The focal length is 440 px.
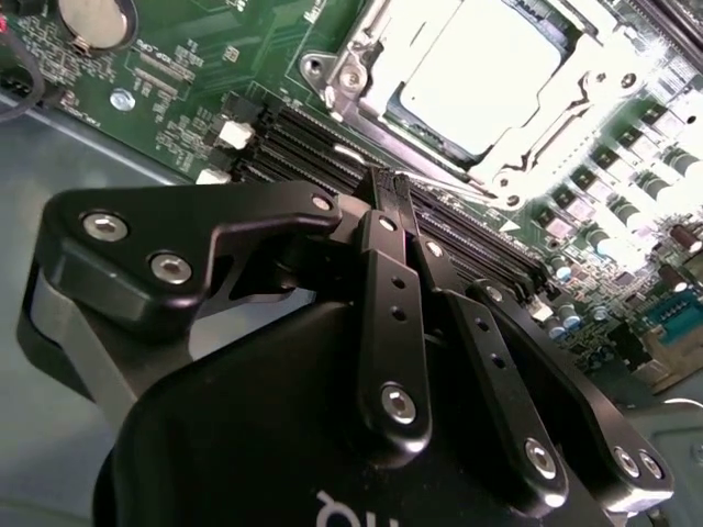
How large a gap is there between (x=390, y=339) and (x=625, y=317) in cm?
19.0

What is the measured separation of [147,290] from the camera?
69 millimetres

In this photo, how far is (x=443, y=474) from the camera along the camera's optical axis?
0.232 feet

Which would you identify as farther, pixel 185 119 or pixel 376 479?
pixel 185 119

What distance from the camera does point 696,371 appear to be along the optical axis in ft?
0.642

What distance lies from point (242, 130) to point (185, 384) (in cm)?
10.1

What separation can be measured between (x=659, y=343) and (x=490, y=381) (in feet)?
0.603

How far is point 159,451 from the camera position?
0.055 m

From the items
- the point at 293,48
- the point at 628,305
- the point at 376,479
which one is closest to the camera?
the point at 376,479

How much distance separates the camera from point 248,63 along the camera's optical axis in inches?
5.81

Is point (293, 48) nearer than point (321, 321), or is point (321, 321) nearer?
point (321, 321)

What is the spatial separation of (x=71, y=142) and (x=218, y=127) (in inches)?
2.01

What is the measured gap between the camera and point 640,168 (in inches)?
6.68

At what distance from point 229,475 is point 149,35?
0.143 metres

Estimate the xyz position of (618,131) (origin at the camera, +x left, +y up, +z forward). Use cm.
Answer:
(-10.1, 4.9, 16.1)

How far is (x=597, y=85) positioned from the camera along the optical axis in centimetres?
14.6

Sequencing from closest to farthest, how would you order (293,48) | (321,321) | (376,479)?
(376,479)
(321,321)
(293,48)

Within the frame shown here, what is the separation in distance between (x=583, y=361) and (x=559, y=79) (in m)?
0.159

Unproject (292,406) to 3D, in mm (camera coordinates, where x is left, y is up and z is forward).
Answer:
(9, -23, 69)

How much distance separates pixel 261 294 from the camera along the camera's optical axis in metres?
0.116

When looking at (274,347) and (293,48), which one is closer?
(274,347)

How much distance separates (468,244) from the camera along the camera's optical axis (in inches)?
7.43

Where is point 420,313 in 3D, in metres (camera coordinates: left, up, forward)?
(-0.015, -0.011, 0.093)
